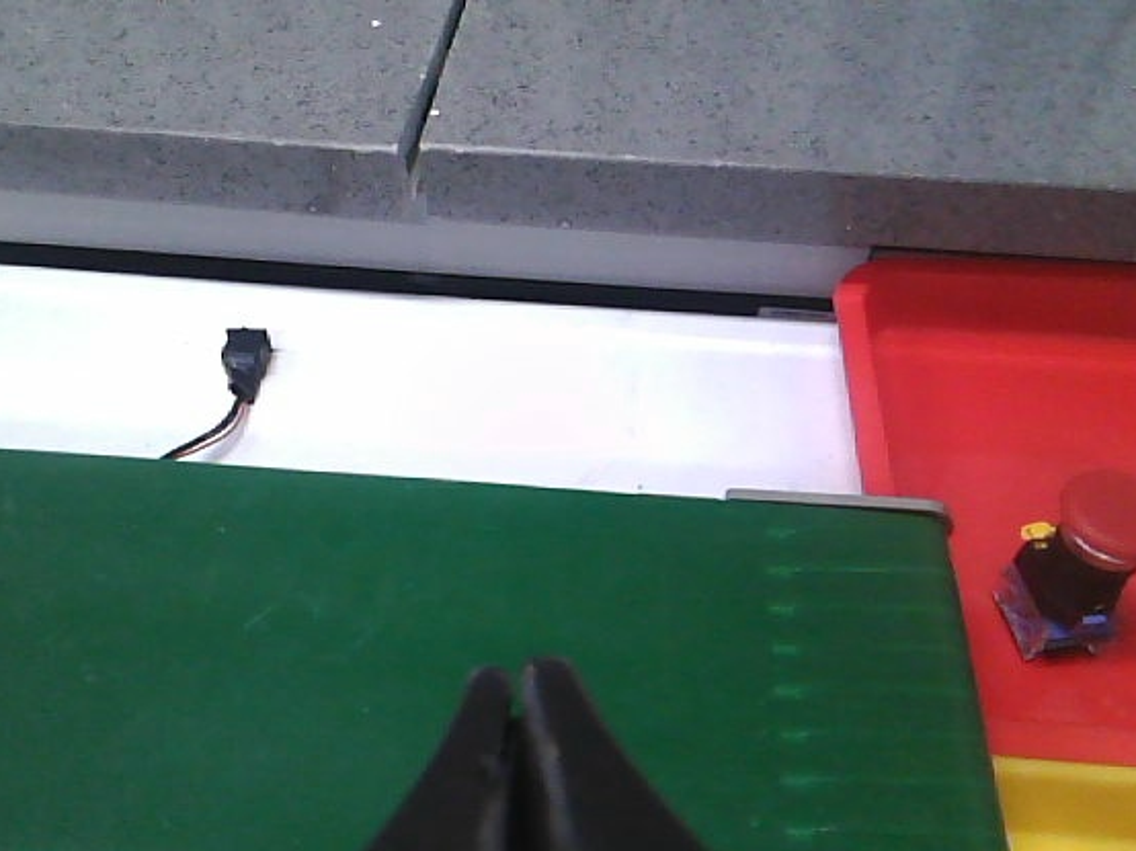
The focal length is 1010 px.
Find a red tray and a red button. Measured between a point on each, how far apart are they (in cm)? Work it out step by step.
Red tray: at (1001, 378), depth ~ 48.7 cm
Red button: at (1116, 517), depth ~ 34.5 cm
Gap in the image plane ~ 6.7 cm
Depth gap = 48.7 - 34.5 = 14.2 cm
Straight-line distance = sqrt(gap in the image plane**2 + depth gap**2) = sqrt(6.7**2 + 14.2**2) = 15.7 cm
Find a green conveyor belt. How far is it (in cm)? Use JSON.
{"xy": [173, 667], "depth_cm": 32.7}
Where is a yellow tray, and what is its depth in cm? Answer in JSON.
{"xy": [1087, 825], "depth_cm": 35.0}
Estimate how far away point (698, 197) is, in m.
0.46
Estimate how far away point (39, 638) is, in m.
0.34
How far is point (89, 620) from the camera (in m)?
0.34
